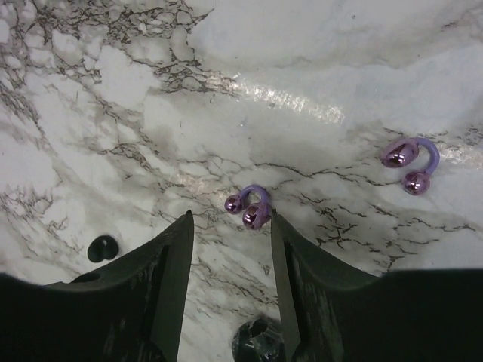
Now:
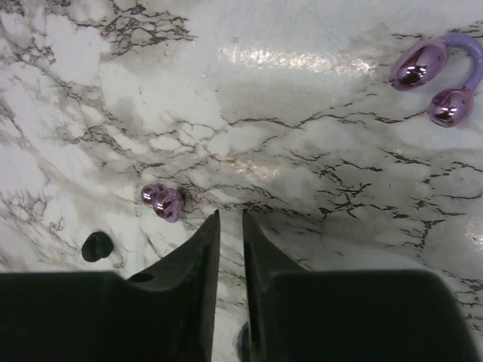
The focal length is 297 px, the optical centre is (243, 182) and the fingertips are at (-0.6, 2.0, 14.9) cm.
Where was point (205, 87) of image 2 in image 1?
[240, 133]
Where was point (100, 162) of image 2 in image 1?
[125, 174]
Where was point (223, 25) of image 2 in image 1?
[264, 92]
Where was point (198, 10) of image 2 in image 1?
[245, 77]
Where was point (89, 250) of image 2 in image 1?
[95, 251]
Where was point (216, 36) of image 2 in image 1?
[257, 99]
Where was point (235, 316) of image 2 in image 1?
[228, 321]
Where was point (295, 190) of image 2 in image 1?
[299, 222]
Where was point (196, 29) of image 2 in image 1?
[241, 89]
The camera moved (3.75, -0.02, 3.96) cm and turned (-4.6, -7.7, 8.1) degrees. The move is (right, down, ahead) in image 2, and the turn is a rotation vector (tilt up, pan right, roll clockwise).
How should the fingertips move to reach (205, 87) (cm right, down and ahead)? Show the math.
Match in image 1: (240, 133)
Lens distortion: small
Without the rotation = (240, 133) rotated by (4.6, 7.7, -8.1) degrees = (271, 106)
Disparity in x = 271 - 205 = 66 px
Pixels from centre = 271 - 243 = 28 px
Depth = (focal length · move right - pixels from centre · move ahead) / disparity = (297 · 3.75 - 28 · 3.96) / 66 = (1113.75 - 110.88) / 66 = 1002.87 / 66 = 15.2 cm
Right of the camera = (x - centre x) · depth / focal length = (205 - 243) · 15.2 / 297 = -1.9 cm
Down from the camera = (y - centre y) · depth / focal length = (87 - 182) · 15.2 / 297 = -4.9 cm
From the fingertips = (right, down, depth) - fingertips = (-1.9, -4.9, 15.2) - (-0.6, 2.0, 14.9) = (-1.3, -6.9, 0.3) cm
If I closed now, would that point be between the fingertips? no
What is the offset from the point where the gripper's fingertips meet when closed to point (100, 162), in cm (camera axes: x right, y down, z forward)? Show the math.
Match in image 1: (125, 174)
Lens distortion: small
Without the rotation = (125, 174) rotated by (4.6, 7.7, -8.1) degrees = (167, 164)
Disparity in x = 167 - 100 = 67 px
Pixels from centre = 167 - 243 = -76 px
Depth = (focal length · move right - pixels from centre · move ahead) / disparity = (297 · 3.75 - (-76) · 3.96) / 67 = (1113.75 - (-300.96)) / 67 = 1414.71 / 67 = 21.1 cm
Right of the camera = (x - centre x) · depth / focal length = (100 - 243) · 21.1 / 297 = -10.2 cm
Down from the camera = (y - centre y) · depth / focal length = (162 - 182) · 21.1 / 297 = -1.4 cm
From the fingertips = (right, down, depth) - fingertips = (-10.2, -1.4, 21.1) - (-0.6, 2.0, 14.9) = (-9.6, -3.4, 6.2) cm
If I closed now, would that point be between the fingertips? no
